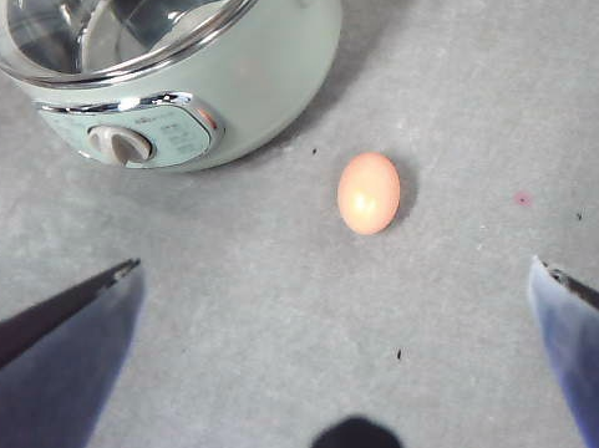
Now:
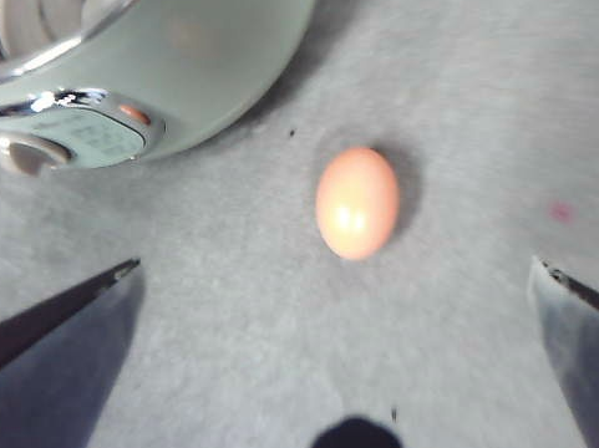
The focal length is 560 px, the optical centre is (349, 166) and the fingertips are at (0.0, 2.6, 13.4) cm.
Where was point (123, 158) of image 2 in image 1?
[190, 157]
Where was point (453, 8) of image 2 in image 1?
[438, 61]
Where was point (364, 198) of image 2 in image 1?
[375, 187]
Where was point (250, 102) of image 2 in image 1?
[286, 122]
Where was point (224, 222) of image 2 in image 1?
[260, 219]
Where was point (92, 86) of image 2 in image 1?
[182, 91]
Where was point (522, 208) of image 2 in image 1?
[493, 198]
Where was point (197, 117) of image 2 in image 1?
[249, 128]
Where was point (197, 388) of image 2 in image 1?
[235, 349]
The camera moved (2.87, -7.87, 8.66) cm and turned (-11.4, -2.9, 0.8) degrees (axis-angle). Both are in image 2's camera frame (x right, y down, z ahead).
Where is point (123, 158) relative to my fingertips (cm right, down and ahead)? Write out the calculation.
Match in image 1: (190, 157)
Lens distortion: small
Corrected for the turn = (190, 157) rotated by (11.4, 2.9, -0.8) degrees = (216, 47)
Shift in y = 47 − 158 = -111 px
Pixels from centre = 47 − 166 = -119 px
Depth = (focal length × move down − pixels from centre × move ahead) ÷ shift = (560 × (-7.87) − (-119) × 8.66) ÷ (-111) = (-4407.2 − (-1030.54)) ÷ (-111) = -3376.66 ÷ (-111) = 30.4 cm
Right of the camera = (x − centre x) × depth ÷ focal length = (123 − 349) × 30.4 ÷ 560 = -12.3 cm
Down from the camera = (y − centre y) × depth ÷ focal length = (158 − 166) × 30.4 ÷ 560 = -0.4 cm
From the fingertips = (right, down, depth) − fingertips = (-12.3, -0.4, 30.4) − (0.0, 2.6, 13.4) = (-12.3, -3.0, 17.0) cm
Would the fingertips close on that exact spot? no
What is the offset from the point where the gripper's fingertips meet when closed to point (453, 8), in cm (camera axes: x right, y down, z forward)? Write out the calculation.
Match in image 1: (438, 61)
Lens distortion: small
Corrected for the turn = (438, 61) rotated by (11.4, 2.9, -0.8) degrees = (471, -64)
Shift in y = -64 − 8 = -72 px
Pixels from centre = -64 − 166 = -230 px
Depth = (focal length × move down − pixels from centre × move ahead) ÷ shift = (560 × (-7.87) − (-230) × 8.66) ÷ (-72) = (-4407.2 − (-1991.8)) ÷ (-72) = -2415.4 ÷ (-72) = 33.5 cm
Right of the camera = (x − centre x) × depth ÷ focal length = (453 − 349) × 33.5 ÷ 560 = 6.2 cm
Down from the camera = (y − centre y) × depth ÷ focal length = (8 − 166) × 33.5 ÷ 560 = -9.5 cm
From the fingertips = (right, down, depth) − fingertips = (6.2, -9.5, 33.5) − (0.0, 2.6, 13.4) = (6.2, -12.1, 20.1) cm
Would the fingertips close on that exact spot? no
